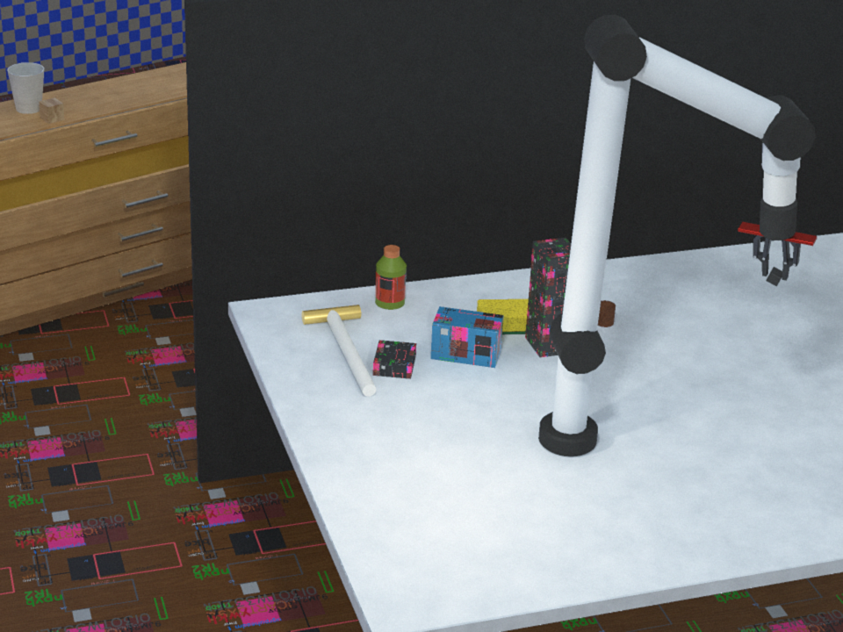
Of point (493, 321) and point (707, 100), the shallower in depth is point (707, 100).
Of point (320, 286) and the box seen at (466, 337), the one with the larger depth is point (320, 286).
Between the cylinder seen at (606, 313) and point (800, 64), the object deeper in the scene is point (800, 64).
